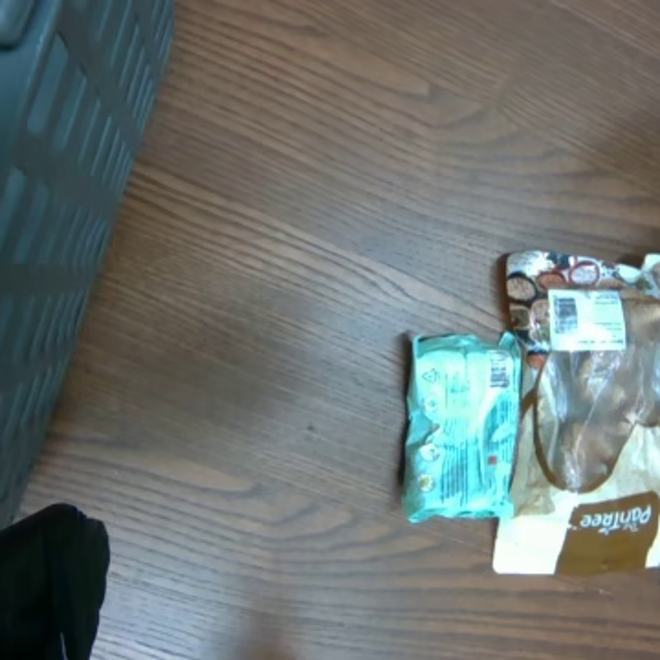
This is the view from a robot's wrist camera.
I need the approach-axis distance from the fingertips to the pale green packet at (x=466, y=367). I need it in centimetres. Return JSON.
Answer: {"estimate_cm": 26.2}
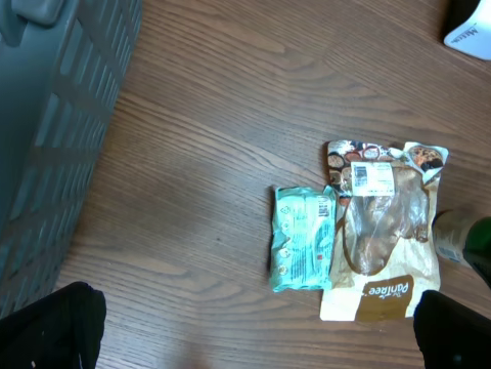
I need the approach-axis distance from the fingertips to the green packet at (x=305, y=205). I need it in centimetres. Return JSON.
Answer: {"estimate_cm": 26.2}
